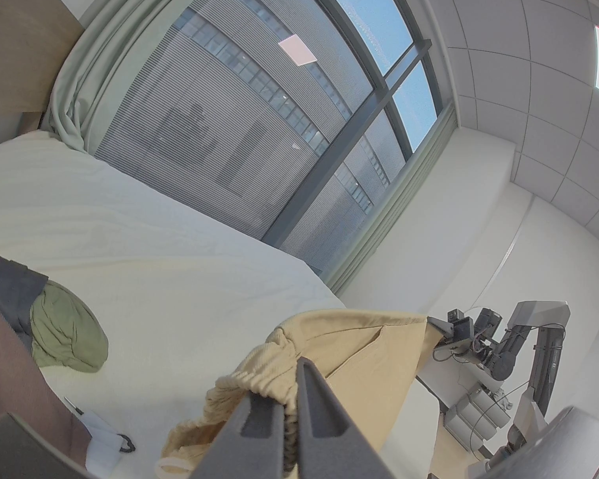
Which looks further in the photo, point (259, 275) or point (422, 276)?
point (422, 276)

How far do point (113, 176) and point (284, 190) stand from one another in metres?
1.11

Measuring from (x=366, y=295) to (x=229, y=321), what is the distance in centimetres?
191.2

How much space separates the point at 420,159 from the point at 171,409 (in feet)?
8.09

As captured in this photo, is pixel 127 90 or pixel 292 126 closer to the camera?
pixel 127 90

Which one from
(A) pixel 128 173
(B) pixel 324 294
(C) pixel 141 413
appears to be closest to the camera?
(C) pixel 141 413

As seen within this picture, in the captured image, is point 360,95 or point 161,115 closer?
point 161,115

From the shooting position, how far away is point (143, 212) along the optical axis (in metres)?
0.60

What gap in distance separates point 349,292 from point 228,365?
6.575ft

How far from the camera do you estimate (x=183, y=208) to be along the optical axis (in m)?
0.90

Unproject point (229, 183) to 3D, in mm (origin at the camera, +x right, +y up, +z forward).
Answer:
(-454, 371, 1262)

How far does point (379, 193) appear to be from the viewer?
2.08m

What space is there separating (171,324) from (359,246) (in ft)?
5.99

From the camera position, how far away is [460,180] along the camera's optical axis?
1910 mm

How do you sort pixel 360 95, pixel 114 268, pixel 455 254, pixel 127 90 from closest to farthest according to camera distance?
1. pixel 114 268
2. pixel 127 90
3. pixel 360 95
4. pixel 455 254

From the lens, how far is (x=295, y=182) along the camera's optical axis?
1.55 m

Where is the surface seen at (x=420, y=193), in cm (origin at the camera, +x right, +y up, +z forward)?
(136.2, 53.3, 211.1)

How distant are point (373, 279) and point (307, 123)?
5.366 ft

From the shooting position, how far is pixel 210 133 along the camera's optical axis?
3.411ft

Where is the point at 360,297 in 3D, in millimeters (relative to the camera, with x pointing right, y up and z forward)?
(669, -618, 2116)

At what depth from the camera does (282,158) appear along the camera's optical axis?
1393 mm

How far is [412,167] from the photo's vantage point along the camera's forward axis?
1864mm

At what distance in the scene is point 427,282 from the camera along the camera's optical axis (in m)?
1.86
